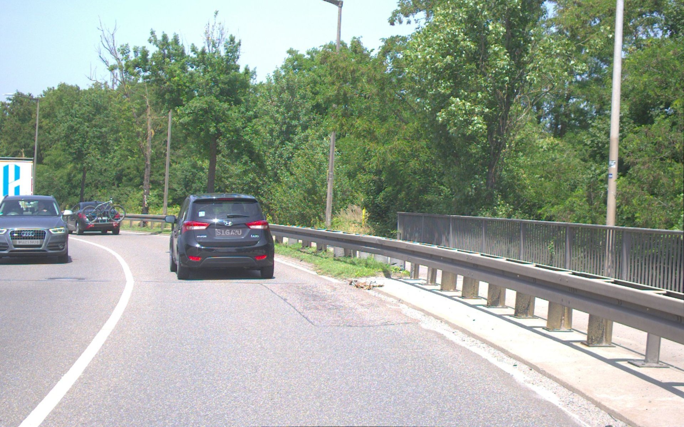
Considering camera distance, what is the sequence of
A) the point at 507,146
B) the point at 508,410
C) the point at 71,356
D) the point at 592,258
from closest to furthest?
the point at 508,410 → the point at 71,356 → the point at 592,258 → the point at 507,146

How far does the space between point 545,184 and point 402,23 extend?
630 cm

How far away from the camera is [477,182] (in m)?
28.2

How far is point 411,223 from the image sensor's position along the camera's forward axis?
32.7 m

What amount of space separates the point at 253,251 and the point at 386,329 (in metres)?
7.96

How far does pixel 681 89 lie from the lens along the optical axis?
21677 mm

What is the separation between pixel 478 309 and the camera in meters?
15.2

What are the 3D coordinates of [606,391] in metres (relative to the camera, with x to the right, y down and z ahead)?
(1.95, 1.33, 8.93)

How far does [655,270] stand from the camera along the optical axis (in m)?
17.5

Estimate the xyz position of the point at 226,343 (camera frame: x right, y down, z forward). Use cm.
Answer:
(-114, 135, 1226)

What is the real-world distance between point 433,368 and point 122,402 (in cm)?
301

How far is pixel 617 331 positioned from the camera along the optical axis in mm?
11127

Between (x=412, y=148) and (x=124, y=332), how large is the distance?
1993 centimetres

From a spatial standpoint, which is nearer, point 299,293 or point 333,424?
point 333,424

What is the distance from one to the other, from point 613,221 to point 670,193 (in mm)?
1147

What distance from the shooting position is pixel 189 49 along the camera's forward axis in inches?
1908

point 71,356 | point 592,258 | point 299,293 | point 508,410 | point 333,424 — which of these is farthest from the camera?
point 592,258

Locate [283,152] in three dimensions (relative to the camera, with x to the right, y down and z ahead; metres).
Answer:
(-2.72, -2.71, 58.67)

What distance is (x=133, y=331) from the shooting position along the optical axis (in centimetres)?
1319

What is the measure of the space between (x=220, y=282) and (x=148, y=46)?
28120 mm

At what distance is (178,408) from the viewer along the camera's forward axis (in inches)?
338

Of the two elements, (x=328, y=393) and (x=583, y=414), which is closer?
(x=583, y=414)

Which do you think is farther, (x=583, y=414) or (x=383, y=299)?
(x=383, y=299)
